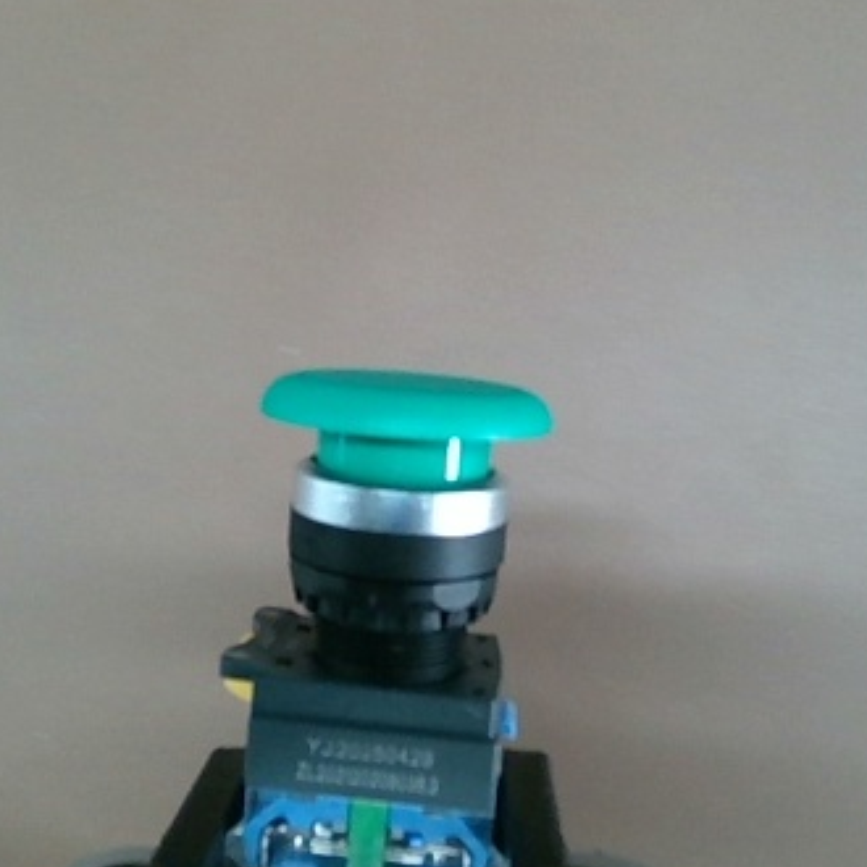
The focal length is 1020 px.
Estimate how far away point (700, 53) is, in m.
0.328
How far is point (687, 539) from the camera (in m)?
0.321
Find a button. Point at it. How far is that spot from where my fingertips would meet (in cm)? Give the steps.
Where the fingertips would meet: pixel (383, 813), depth: about 16.4 cm
Button: pixel (405, 408), depth: about 12.8 cm
Ahead = object depth - fingertip depth = 12.8 - 16.4 = -3.6 cm
Right of the fingertips: about 0.5 cm
Down from the fingertips: about -6.4 cm
Total distance = sqrt(ahead^2 + right^2 + down^2) = sqrt((-3.6)^2 + 0.5^2 + (-6.4)^2) = 7.4 cm
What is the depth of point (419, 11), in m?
0.349
